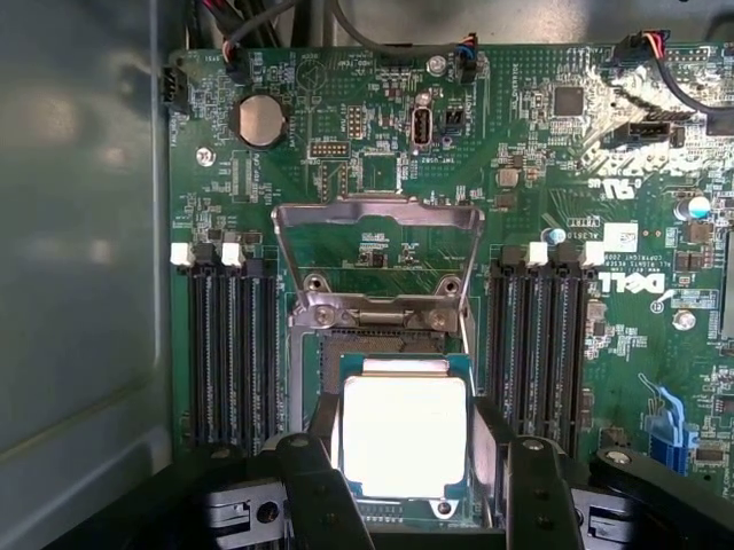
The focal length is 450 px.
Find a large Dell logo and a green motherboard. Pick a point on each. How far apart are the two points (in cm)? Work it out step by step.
Large Dell logo: at (633, 283), depth: about 17.8 cm
Green motherboard: at (529, 149), depth: about 17.7 cm
Difference in the image plane: about 6.8 cm
Depth difference = 17.8 - 17.7 = 0.1 cm
Distance = sqrt(difference in the image plane^2 + depth difference^2) = sqrt(6.8^2 + 0.1^2) = 6.8 cm
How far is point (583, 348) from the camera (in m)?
0.176
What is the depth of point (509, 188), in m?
0.179
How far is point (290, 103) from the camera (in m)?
0.183
